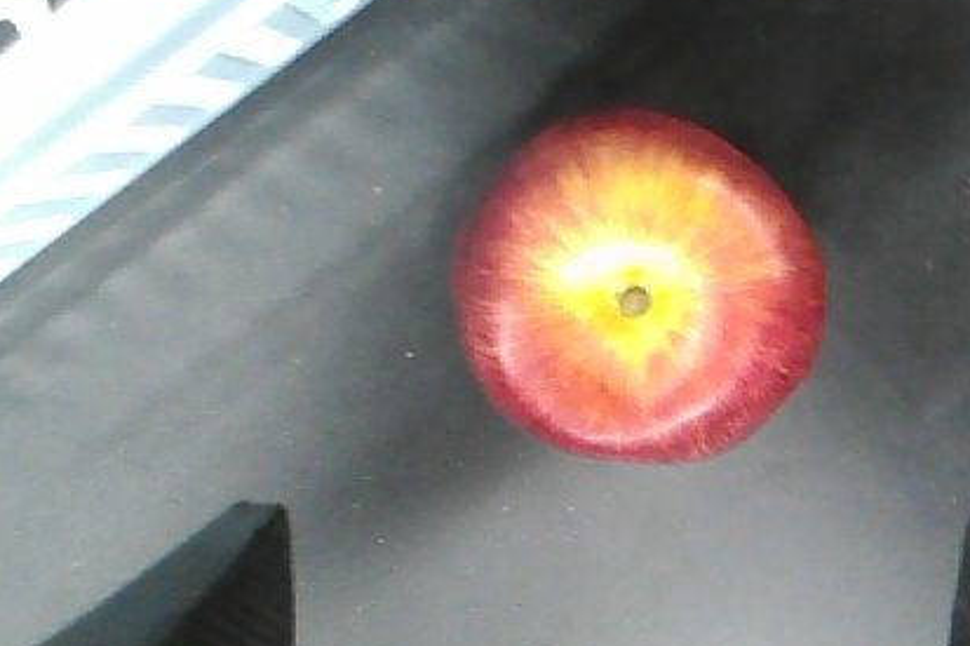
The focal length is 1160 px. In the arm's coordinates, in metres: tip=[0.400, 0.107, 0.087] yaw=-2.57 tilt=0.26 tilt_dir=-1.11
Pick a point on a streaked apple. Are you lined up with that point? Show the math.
Streaked apple: pixel (642, 280)
Going straight down, the gripper lands at: (612, 386)
Offset right in the image: about 0.005 m
Offset up in the image: about 0.021 m
Image right, in the arm's axes = (cos(yaw), sin(yaw)) = (cos(-2.57), sin(-2.57)) = (-0.841, -0.541)
Image up, in the arm's axes = (-sin(yaw), cos(yaw)) = (0.541, -0.841)
Move = offset right * image right + offset up * image up = 0.005 * (-0.841, -0.541) + 0.021 * (0.541, -0.841) = (0.007, -0.020) m
Target = tip + move = (0.400, 0.107) + (0.007, -0.020) = (0.407, 0.087) m
Distance to move = sqrt(0.007^2 + (-0.020)^2) = 0.021 m
Lined up (within 0.02 m)? 0.021 >= 0.02, so no
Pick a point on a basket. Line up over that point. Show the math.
Basket: pixel (31, 104)
Going straight down, the gripper lands at: (612, 386)
Offset right in the image: about -0.076 m
Offset up in the image: about 0.050 m
Image right, in the arm's axes = (cos(yaw), sin(yaw)) = (cos(-2.57), sin(-2.57)) = (-0.841, -0.541)
Image up, in the arm's axes = (-sin(yaw), cos(yaw)) = (0.541, -0.841)
Move = offset right * image right + offset up * image up = -0.076 * (-0.841, -0.541) + 0.050 * (0.541, -0.841) = (0.091, -0.001) m
Target = tip + move = (0.400, 0.107) + (0.091, -0.001) = (0.491, 0.106) m
Distance to move = sqrt(0.091^2 + (-0.001)^2) = 0.091 m
Already lined up (within 0.02 m)? 0.091 >= 0.02, so no
